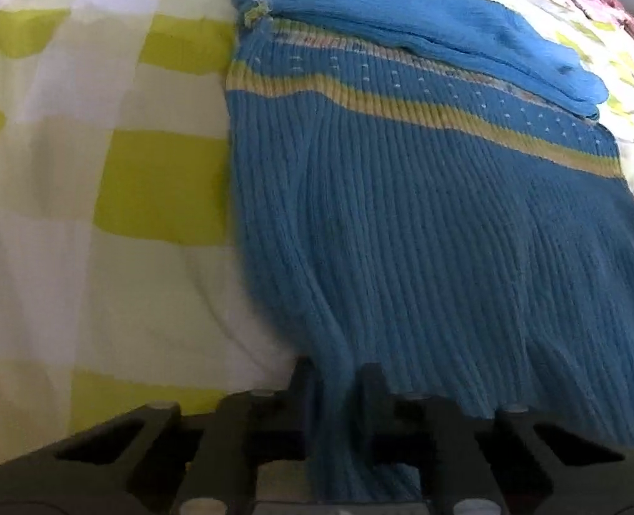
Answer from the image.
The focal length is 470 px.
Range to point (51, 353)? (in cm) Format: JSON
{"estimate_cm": 13.2}
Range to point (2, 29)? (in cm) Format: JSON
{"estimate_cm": 20.4}
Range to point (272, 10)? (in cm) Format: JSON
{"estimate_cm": 25.5}
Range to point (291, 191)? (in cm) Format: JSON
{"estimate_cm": 19.0}
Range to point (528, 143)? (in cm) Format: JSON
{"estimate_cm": 29.1}
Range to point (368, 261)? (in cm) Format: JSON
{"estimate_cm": 18.7}
